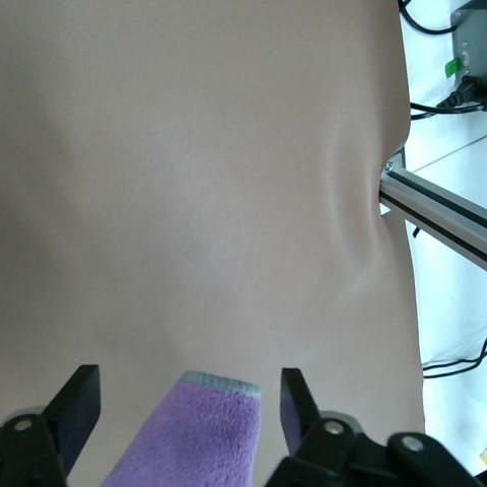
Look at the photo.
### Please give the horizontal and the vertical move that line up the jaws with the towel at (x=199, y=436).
Right 4 millimeters, down 12 millimeters.

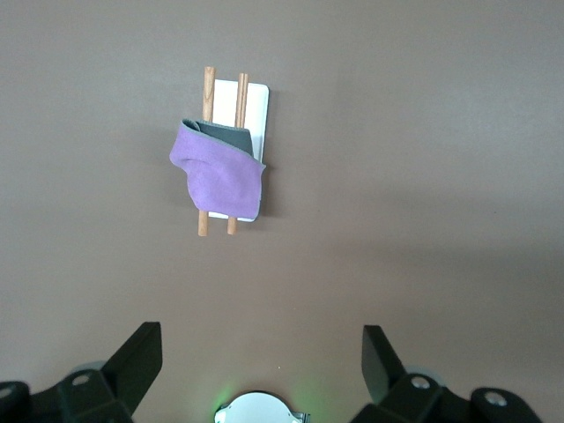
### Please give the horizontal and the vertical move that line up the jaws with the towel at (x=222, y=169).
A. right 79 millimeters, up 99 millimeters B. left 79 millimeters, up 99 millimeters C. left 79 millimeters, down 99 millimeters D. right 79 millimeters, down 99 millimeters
B.

